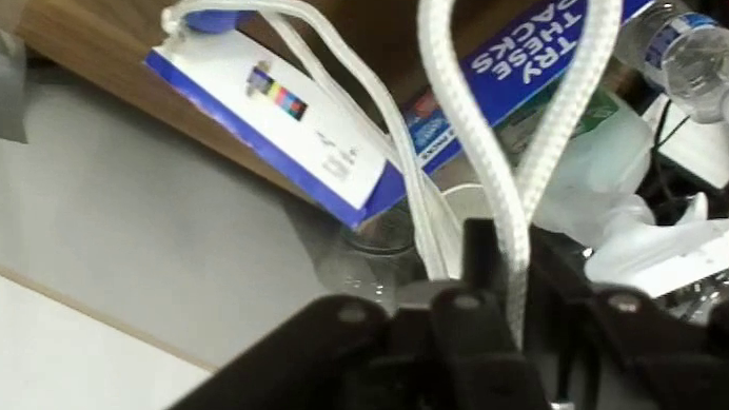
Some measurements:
| nearer to lens (pixel (122, 235) / pixel (343, 301)) | Pixel (343, 301). |
| nearer item, pixel (662, 45) vs pixel (477, 270) | Pixel (477, 270). |
| camera depth of pixel (274, 309) | 0.614 m. |
| pixel (81, 249) distance to camera | 0.526 m. |
